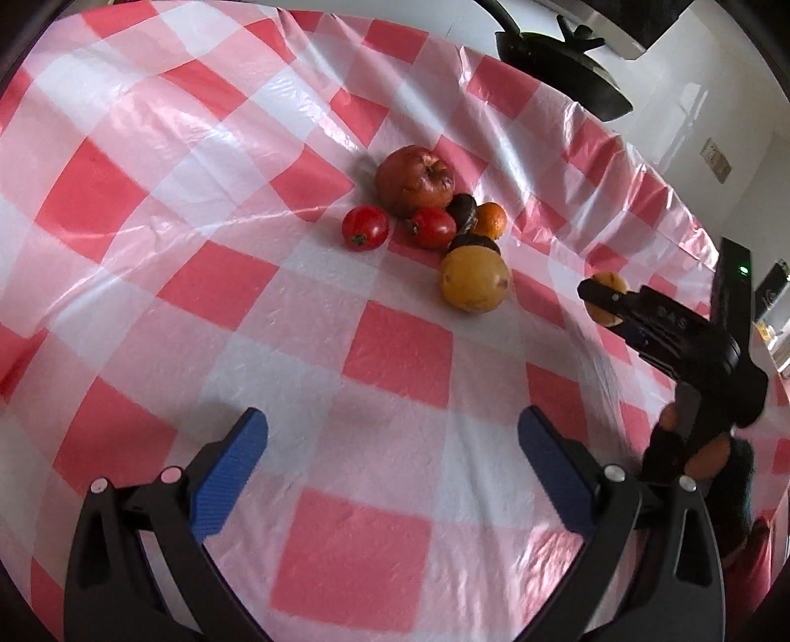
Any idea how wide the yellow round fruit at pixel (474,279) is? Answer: 4.4 centimeters.
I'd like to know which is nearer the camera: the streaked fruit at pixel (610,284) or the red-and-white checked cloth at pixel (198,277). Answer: The red-and-white checked cloth.
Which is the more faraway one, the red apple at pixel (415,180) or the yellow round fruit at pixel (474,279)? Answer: The red apple.
